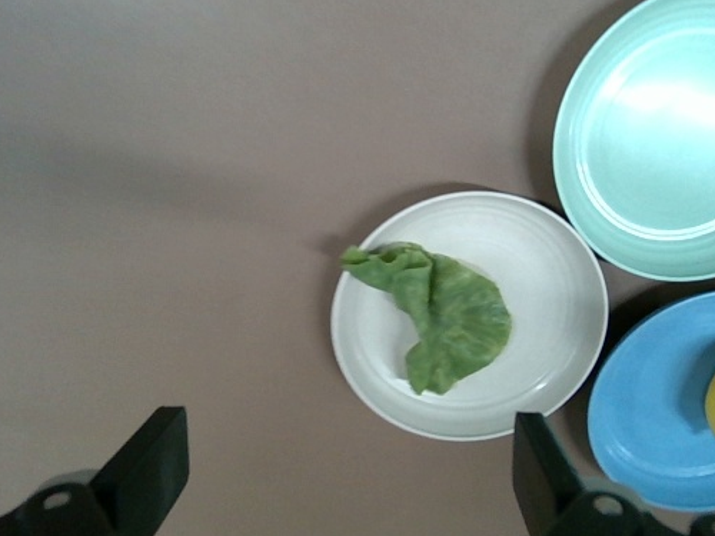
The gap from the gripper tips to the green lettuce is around 251mm.
